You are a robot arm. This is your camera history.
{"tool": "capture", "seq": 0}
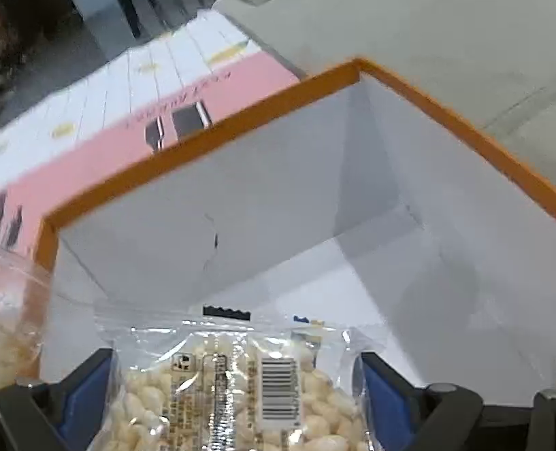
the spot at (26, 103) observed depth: 3.014 meters.
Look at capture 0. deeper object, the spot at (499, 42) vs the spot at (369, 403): The spot at (499, 42).
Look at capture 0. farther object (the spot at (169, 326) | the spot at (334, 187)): The spot at (334, 187).
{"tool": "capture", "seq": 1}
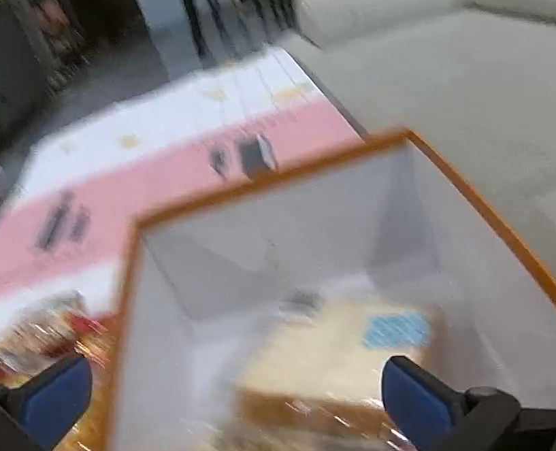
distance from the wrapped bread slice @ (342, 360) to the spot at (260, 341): 0.109 meters.
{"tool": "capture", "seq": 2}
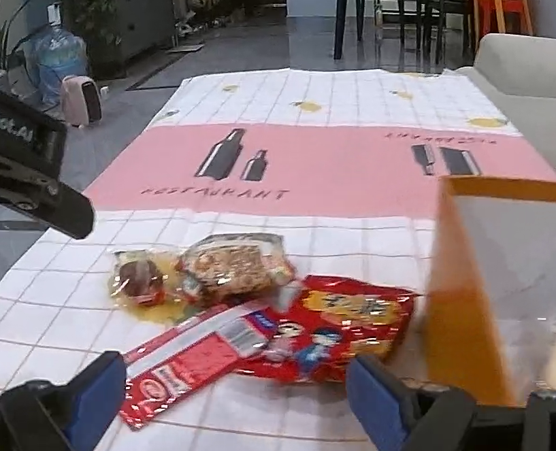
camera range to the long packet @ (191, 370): 0.310 meters.
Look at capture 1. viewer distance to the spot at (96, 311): 0.471 meters.
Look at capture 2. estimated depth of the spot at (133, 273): 0.380 meters.
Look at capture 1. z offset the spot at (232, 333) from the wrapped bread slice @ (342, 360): 0.110 meters.
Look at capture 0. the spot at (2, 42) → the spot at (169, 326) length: 5.580 meters.
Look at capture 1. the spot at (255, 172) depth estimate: 0.617 meters.
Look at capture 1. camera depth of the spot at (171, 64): 3.385 meters.
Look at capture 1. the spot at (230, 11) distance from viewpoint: 4.406 meters.
